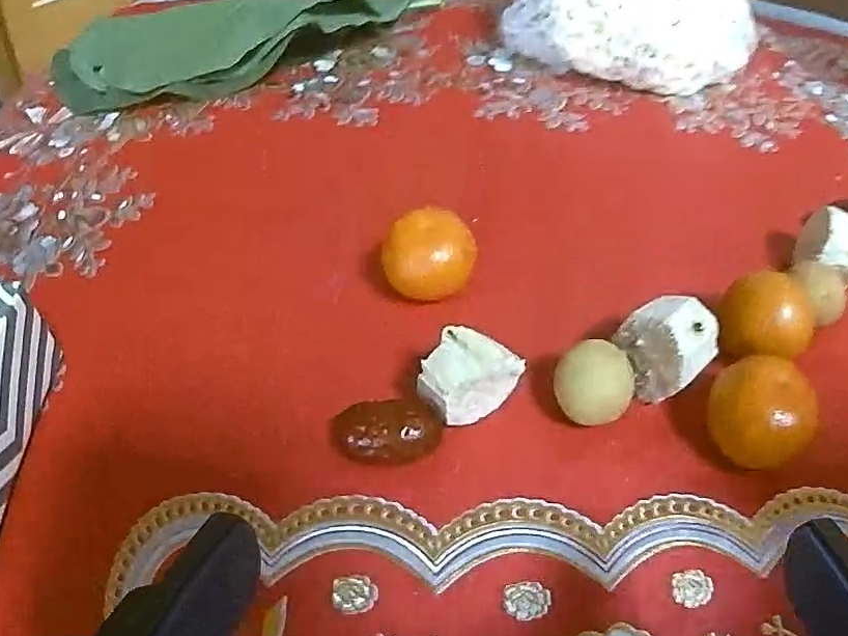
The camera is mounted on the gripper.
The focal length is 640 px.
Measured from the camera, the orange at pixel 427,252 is 208mm away.
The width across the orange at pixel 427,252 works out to 32mm.
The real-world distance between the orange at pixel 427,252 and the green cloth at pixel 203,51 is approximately 249mm.
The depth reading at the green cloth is 324mm.
